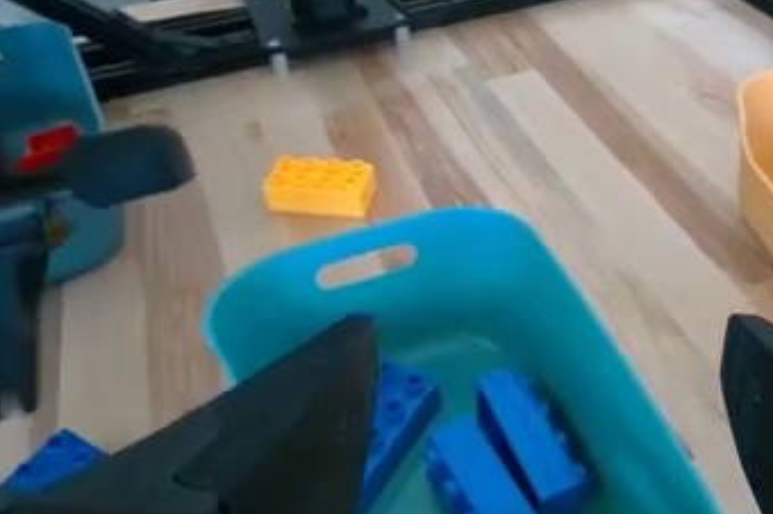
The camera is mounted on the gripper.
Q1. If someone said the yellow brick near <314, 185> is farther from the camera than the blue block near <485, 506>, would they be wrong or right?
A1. Right.

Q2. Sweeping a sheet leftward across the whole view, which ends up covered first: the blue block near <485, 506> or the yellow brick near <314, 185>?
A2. The blue block.

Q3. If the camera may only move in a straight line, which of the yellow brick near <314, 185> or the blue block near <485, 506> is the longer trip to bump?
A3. The yellow brick.

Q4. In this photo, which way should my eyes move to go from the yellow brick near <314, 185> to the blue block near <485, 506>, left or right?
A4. Right.

